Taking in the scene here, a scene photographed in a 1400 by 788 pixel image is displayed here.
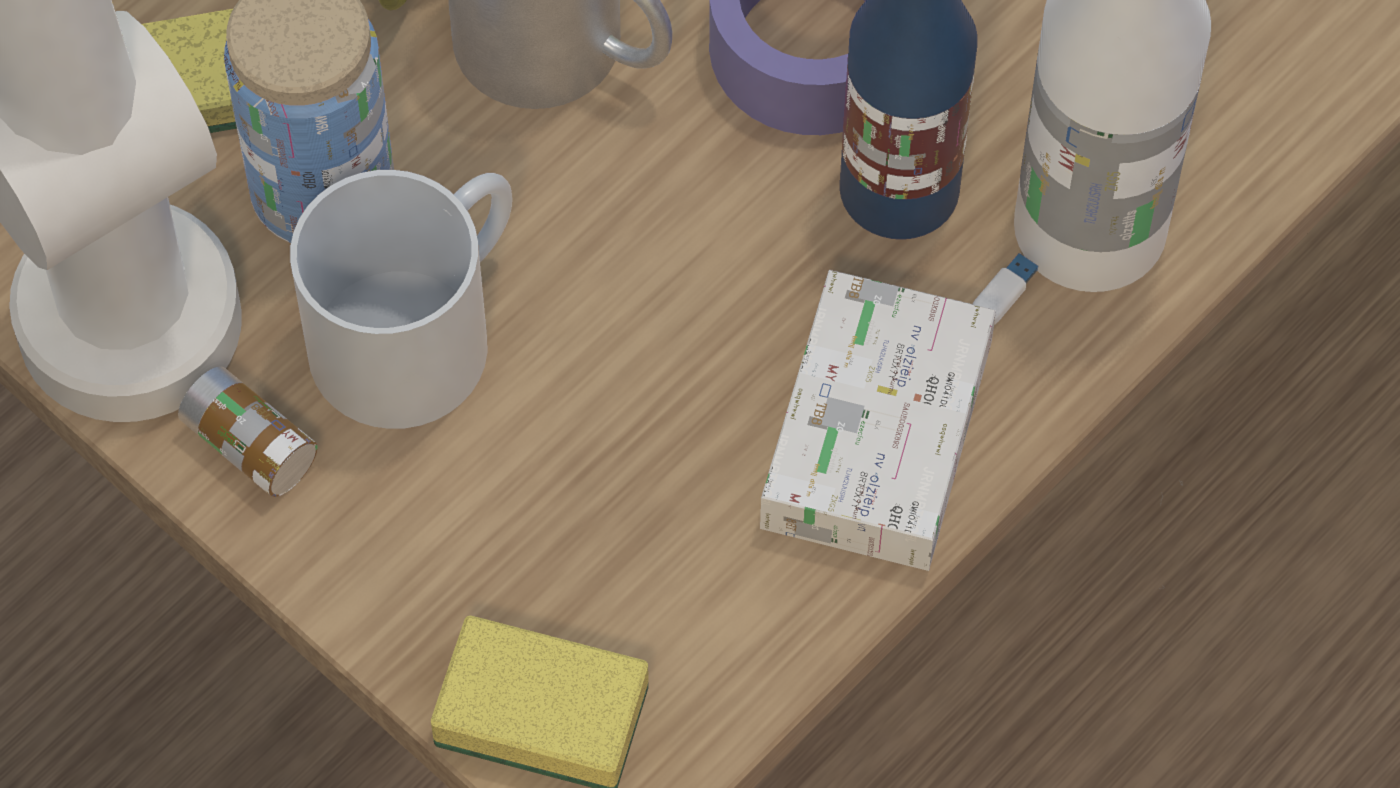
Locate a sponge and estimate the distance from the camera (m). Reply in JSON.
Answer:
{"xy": [540, 703], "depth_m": 1.833}

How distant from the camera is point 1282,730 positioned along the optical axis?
2879mm

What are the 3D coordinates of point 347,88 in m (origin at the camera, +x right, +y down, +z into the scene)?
(-0.164, -0.142, 1.861)

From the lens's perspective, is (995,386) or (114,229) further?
(995,386)

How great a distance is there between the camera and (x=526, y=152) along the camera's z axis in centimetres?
200.0

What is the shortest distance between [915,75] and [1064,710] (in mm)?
1116

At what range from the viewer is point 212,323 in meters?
1.915

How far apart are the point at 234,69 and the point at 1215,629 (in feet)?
4.110

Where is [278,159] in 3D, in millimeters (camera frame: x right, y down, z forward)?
(-200, -111, 1896)

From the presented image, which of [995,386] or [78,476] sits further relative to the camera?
[78,476]

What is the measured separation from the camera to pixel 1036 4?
80.33 inches

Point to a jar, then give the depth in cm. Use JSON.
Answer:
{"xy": [304, 101], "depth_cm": 185.1}

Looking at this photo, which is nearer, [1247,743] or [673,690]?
[673,690]

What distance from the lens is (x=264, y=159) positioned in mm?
1903

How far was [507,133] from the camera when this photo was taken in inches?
78.92

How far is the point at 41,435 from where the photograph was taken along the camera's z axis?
9.793 feet

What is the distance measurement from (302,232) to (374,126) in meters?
0.068

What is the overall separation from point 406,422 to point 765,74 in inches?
9.71

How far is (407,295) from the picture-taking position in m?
1.958
